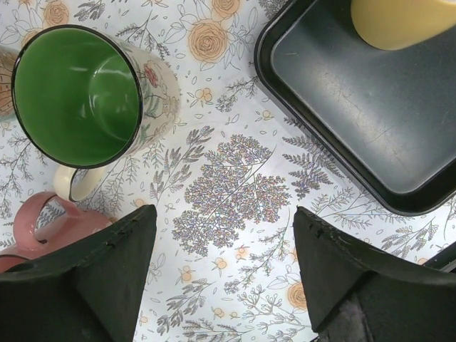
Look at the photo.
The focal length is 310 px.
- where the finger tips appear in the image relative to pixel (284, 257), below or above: Above
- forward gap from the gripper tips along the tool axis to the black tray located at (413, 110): 160 millimeters
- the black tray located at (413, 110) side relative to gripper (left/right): Right
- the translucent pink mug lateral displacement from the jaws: Left by 152 millimeters
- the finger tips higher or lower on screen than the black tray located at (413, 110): Lower
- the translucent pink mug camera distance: 319 millimeters
